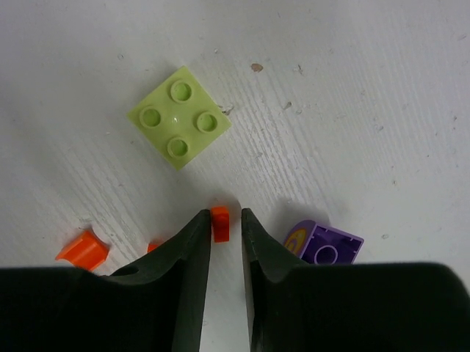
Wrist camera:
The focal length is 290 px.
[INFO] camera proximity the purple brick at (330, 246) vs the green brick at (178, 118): the green brick
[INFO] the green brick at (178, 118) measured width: 31 millimetres
